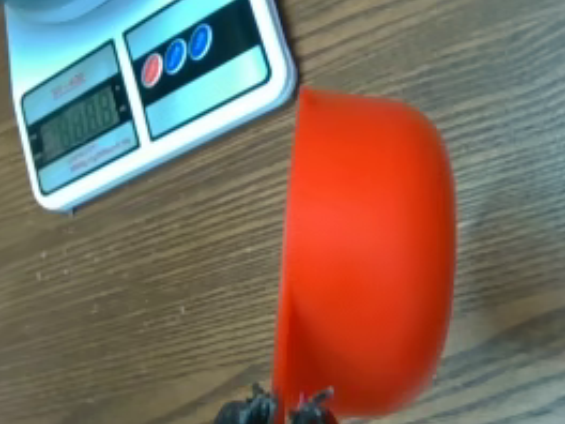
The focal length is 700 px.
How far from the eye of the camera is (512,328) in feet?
0.775

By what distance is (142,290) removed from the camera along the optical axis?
1.069 ft

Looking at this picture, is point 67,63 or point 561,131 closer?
point 561,131

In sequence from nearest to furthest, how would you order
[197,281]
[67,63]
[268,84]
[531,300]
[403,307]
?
[403,307]
[531,300]
[268,84]
[197,281]
[67,63]

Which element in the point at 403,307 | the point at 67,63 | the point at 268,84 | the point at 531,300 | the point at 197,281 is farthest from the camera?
the point at 67,63

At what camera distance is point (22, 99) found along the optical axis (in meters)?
0.358

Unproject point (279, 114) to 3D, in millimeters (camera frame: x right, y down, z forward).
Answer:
(-1, -42, 299)

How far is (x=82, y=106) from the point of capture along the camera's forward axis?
1.103 ft

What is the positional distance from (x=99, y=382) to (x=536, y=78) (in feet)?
0.773

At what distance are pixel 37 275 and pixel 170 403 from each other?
0.359 feet

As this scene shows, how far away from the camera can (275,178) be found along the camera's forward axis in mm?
296

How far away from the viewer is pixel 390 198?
0.123m

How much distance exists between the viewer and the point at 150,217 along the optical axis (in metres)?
0.330

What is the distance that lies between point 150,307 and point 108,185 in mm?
62

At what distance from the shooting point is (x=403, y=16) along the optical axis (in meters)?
0.273

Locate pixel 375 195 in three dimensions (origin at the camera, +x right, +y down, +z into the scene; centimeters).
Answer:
(1.7, -0.3, 12.3)

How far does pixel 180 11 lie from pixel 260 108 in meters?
0.061

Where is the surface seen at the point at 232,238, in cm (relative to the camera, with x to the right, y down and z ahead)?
(-2.2, 1.1, 30.3)

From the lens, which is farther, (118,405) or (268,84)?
(118,405)

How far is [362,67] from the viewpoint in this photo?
0.281 m

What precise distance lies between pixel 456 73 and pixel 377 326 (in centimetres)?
16.3

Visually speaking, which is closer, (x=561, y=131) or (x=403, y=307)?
(x=403, y=307)

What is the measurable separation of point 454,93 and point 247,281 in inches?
4.52
